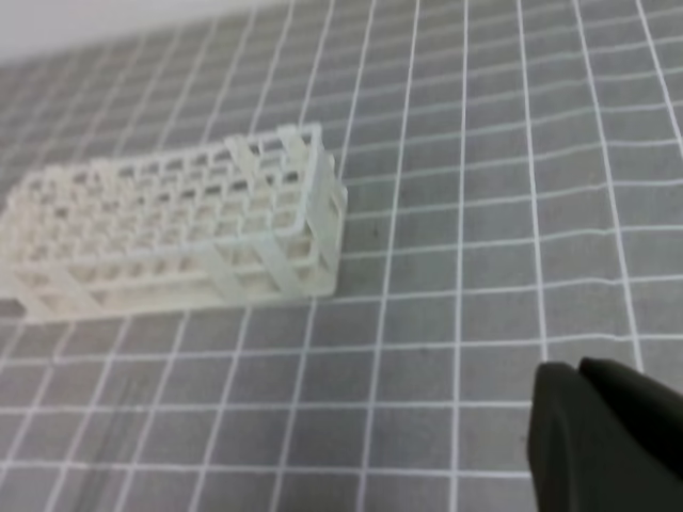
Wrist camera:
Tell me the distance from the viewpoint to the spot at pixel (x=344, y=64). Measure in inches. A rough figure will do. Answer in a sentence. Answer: In camera coordinates, the spot at pixel (x=344, y=64) has a depth of 24 inches.
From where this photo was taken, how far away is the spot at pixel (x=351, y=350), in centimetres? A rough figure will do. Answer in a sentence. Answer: The spot at pixel (x=351, y=350) has a depth from the camera of 39 centimetres.
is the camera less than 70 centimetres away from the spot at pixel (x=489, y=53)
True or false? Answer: true
